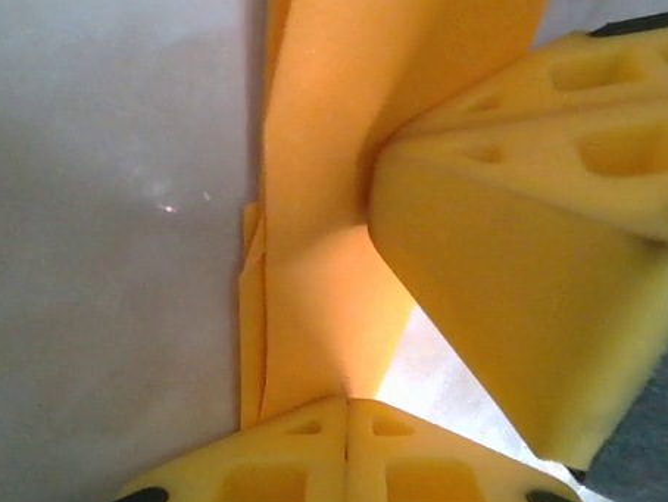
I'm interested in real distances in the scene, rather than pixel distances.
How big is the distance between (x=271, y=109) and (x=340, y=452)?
4.3 cm

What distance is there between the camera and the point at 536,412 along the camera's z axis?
62 millimetres

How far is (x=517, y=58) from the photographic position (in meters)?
0.082

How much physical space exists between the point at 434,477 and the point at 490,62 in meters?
0.056

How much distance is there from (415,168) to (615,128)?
22 millimetres

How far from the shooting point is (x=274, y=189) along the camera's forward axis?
66 mm

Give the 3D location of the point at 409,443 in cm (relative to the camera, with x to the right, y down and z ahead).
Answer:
(1.0, 2.5, 7.7)

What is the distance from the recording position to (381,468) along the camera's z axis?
71 millimetres

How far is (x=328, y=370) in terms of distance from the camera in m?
0.087

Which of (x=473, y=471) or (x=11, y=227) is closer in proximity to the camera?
(x=11, y=227)

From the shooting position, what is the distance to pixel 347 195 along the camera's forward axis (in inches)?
2.88

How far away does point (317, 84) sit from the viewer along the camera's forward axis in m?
0.062

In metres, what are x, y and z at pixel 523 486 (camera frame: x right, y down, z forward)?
(0.021, 0.027, 0.066)

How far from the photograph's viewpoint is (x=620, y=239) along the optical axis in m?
0.047

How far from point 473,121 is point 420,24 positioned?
13mm

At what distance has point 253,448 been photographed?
76mm

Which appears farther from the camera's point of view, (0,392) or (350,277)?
(350,277)

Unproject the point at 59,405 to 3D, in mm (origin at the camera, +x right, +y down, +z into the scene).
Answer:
(-28, 16, 60)

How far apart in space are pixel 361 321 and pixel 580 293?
0.131 ft

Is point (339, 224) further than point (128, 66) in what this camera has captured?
Yes

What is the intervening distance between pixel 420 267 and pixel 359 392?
1.29 inches
